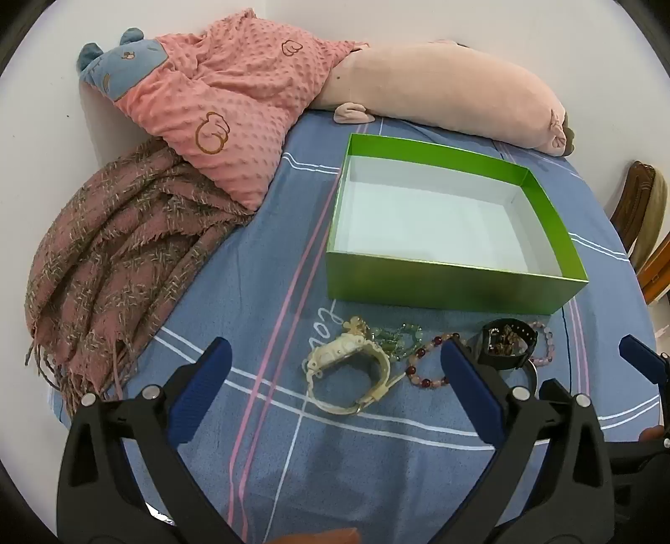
1. closer to camera: the black watch at (507, 341) or the green box at (452, 234)?
Looks like the black watch.
2. How far from the camera would you say the cream watch at (350, 373) is?
It's 208 mm away.
3. From the camera's point of view, which is nearer: the blue bedsheet at (260, 452) or the pink pillow at (218, 101)?
The blue bedsheet, by the look of it.
4. If you stretched a string from the green box at (452, 234) straight to the pink pillow at (218, 101), how long would it be?
The distance is about 363 mm.
5. Roughly how far is the spot at (515, 200) from the blue bedsheet at (260, 452) in the actual scene?
About 470 mm.
6. The spot at (387, 358): more than 100 mm from the lens or not?
yep
